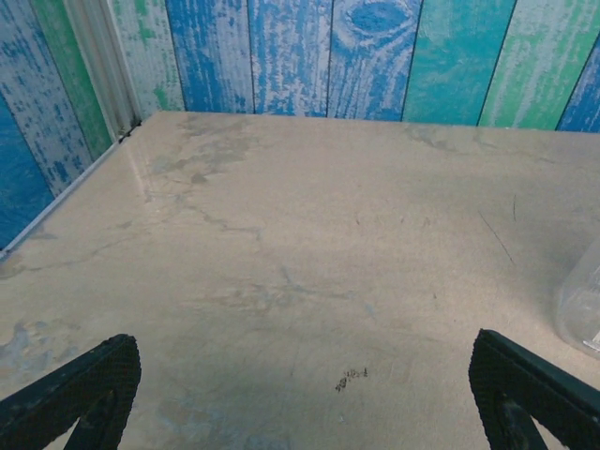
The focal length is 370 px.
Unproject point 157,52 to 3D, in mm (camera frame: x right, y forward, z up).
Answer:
(-179, 449, 215)

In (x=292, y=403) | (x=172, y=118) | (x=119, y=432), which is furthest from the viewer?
(x=172, y=118)

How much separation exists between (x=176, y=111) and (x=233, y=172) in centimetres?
19.5

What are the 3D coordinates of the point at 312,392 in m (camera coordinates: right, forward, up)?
(0.006, 0.197, -0.090)

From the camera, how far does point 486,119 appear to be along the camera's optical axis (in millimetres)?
455

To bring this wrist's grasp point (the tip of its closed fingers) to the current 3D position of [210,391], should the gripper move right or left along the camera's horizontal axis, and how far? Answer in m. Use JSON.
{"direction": "left", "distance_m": 0.050}

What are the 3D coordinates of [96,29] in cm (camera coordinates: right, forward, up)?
(-23.9, 42.1, 22.8)

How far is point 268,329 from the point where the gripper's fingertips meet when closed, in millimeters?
136

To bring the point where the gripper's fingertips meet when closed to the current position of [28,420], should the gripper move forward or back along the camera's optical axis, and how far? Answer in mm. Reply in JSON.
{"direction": "back", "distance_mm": 36}

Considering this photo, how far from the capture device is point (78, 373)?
0.237 feet

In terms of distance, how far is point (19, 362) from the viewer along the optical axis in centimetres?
20.8

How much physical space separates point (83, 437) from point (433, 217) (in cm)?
28.4

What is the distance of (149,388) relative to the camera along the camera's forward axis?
0.649ft

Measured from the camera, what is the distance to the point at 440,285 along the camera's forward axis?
0.829ft

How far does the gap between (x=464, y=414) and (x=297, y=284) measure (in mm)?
124

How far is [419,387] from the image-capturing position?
0.199 m

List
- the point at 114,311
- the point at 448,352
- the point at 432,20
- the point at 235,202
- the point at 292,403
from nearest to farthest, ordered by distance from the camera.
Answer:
the point at 292,403 < the point at 448,352 < the point at 114,311 < the point at 235,202 < the point at 432,20

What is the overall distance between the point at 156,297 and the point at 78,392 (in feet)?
0.595

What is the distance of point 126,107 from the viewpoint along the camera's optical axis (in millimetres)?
481

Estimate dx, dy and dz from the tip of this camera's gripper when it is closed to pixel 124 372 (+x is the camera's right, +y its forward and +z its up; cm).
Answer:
(-4.4, -0.7, -0.3)

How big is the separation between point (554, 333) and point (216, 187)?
284mm

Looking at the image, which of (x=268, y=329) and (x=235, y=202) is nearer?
(x=268, y=329)

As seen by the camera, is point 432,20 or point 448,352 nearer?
point 448,352

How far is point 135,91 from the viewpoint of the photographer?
0.482 metres

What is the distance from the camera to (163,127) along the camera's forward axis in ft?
1.437

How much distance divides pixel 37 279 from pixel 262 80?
329mm

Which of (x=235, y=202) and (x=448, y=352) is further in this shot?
(x=235, y=202)
